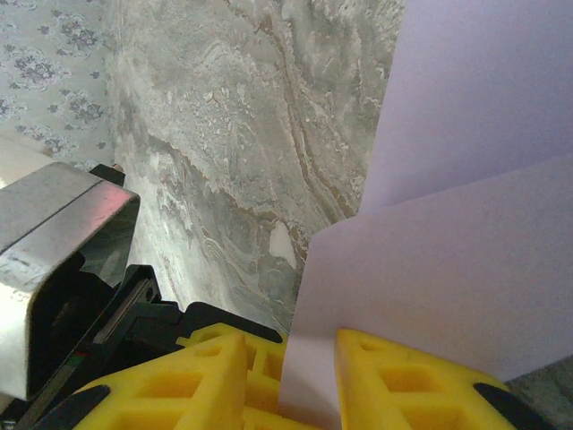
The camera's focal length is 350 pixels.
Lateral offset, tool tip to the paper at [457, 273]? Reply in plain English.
The lateral shift required before the jaws line up with the paper at [457, 273] is 1.2 in to the right.
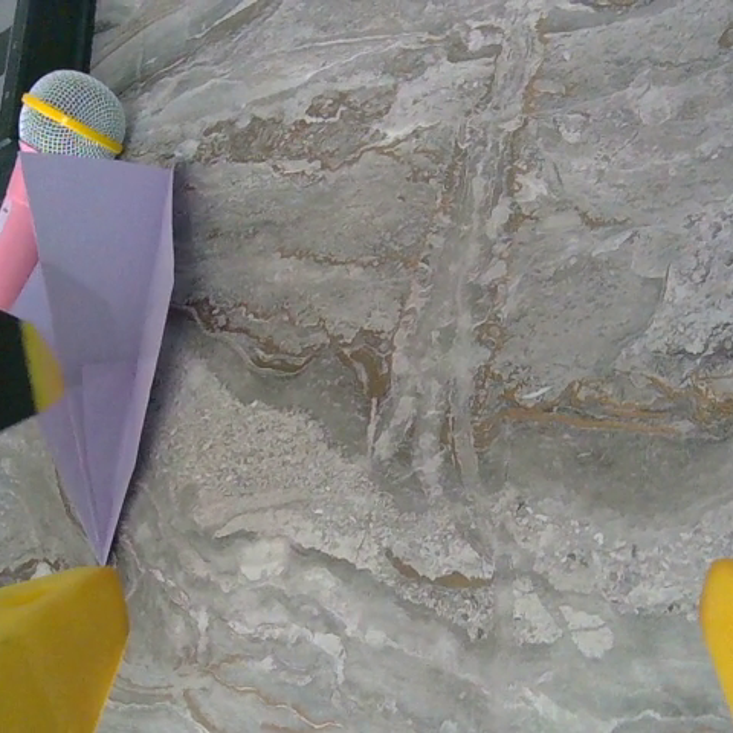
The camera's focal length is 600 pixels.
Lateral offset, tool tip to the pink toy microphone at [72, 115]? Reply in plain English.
The lateral shift required before the jaws line up with the pink toy microphone at [72, 115] is 7.0 in to the left.
